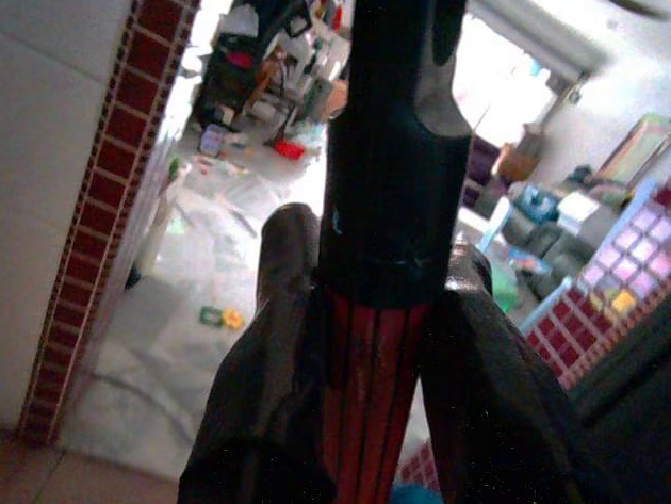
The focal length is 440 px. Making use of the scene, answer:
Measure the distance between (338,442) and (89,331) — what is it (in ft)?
2.52

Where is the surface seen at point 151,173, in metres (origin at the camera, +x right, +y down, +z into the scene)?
(-0.274, -0.118, 0.650)

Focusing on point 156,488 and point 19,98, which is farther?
point 156,488

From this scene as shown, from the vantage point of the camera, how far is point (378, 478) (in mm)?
103

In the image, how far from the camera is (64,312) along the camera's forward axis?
70.9cm

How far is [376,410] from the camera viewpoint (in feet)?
0.29

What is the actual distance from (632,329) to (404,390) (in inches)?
34.81

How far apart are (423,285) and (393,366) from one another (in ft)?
0.06

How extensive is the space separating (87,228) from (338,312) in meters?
0.66

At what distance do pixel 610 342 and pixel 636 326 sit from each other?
0.06 meters

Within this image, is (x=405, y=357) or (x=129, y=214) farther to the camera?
(x=129, y=214)

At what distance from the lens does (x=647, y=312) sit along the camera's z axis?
77.5 cm

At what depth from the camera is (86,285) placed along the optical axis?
68.2cm

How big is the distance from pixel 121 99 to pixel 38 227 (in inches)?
9.93

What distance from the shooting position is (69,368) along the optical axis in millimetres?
770

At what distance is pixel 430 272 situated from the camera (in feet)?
0.24

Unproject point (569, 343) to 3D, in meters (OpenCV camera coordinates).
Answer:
(0.488, 0.191, 0.898)

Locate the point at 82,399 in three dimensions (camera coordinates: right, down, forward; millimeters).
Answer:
(-559, 325, 965)

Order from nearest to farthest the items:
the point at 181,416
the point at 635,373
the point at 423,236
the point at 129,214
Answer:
the point at 423,236 < the point at 129,214 < the point at 635,373 < the point at 181,416

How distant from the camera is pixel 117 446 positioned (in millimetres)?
934

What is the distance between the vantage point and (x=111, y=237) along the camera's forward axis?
25.23 inches

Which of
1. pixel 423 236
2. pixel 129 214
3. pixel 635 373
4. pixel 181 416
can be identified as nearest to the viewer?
pixel 423 236

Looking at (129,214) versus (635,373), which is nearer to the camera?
(129,214)
